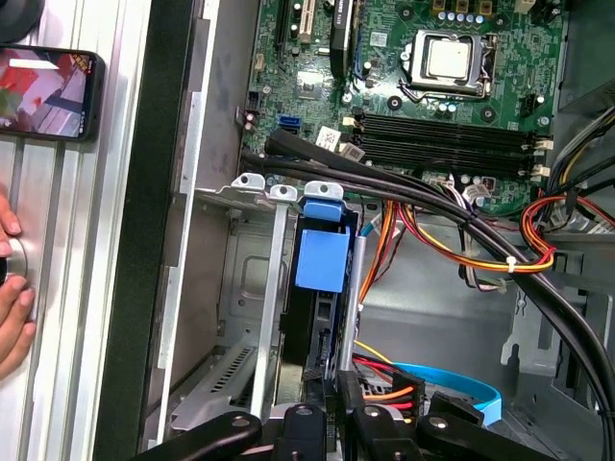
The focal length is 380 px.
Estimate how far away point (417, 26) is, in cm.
30.8
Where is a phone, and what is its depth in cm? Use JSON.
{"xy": [47, 83], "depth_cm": 33.1}
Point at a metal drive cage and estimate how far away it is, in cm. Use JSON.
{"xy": [252, 279], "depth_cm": 32.7}
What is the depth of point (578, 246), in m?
0.250
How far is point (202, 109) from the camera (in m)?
0.163
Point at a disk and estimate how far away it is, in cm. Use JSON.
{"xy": [322, 259], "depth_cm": 16.9}
